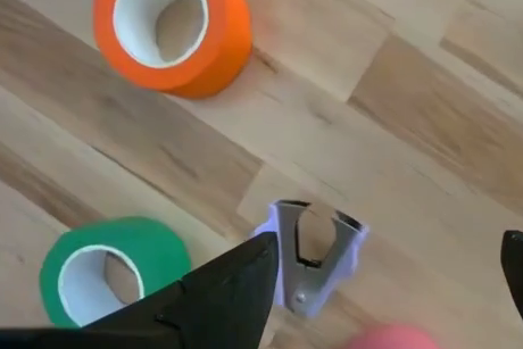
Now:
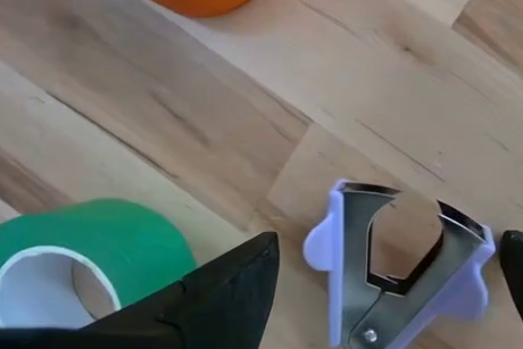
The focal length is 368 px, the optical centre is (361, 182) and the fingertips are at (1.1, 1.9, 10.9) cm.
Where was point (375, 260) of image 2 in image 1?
[302, 248]
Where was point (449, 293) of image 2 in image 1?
[342, 264]
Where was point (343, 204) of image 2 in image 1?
[278, 213]
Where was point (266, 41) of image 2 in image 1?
[234, 112]
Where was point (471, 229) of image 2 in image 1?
[351, 224]
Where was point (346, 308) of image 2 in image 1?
[285, 281]
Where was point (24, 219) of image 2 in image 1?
[75, 232]
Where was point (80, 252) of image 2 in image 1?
[117, 248]
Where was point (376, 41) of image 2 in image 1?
[301, 112]
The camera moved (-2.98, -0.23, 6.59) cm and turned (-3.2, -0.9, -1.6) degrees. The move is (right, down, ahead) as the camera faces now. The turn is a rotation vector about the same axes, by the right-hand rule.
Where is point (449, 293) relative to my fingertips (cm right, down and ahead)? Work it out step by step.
Match in image 1: (342, 264)
Lens distortion: small
Corrected for the turn = (342, 264) rotated by (3.2, 0.9, 1.6) degrees = (346, 242)
Shift in x = 346 - 449 = -103 px
Pixels from centre = 346 - 361 = -15 px
Depth = (focal length * move right - pixels from centre * move ahead) / shift = (368 * (-2.98) - (-15) * 6.59) / (-103) = (-1096.64 - (-98.85)) / (-103) = -997.79 / (-103) = 9.7 cm
Right of the camera = (x - centre x) * depth / focal length = (449 - 361) * 9.7 / 368 = 2.3 cm
Down from the camera = (y - centre y) * depth / focal length = (293 - 182) * 9.7 / 368 = 2.9 cm
From the fingertips = (right, down, depth) - fingertips = (2.3, 2.9, 9.7) - (1.1, 1.9, 10.9) = (1.2, 1.0, -1.2) cm
Is that point where the fingertips would close? yes
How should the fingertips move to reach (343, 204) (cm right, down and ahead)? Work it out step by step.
Match in image 1: (278, 213)
Lens distortion: small
Corrected for the turn = (278, 213) rotated by (3.2, 0.9, 1.6) degrees = (284, 190)
Shift in x = 284 - 343 = -59 px
Pixels from centre = 284 - 361 = -77 px
Depth = (focal length * move right - pixels from centre * move ahead) / shift = (368 * (-2.98) - (-77) * 6.59) / (-59) = (-1096.64 - (-507.43)) / (-59) = -589.21 / (-59) = 10.0 cm
Right of the camera = (x - centre x) * depth / focal length = (343 - 361) * 10.0 / 368 = -0.5 cm
Down from the camera = (y - centre y) * depth / focal length = (204 - 182) * 10.0 / 368 = 0.6 cm
From the fingertips = (right, down, depth) - fingertips = (-0.5, 0.6, 10.0) - (1.1, 1.9, 10.9) = (-1.6, -1.3, -0.9) cm
Is that point where the fingertips would close? maybe
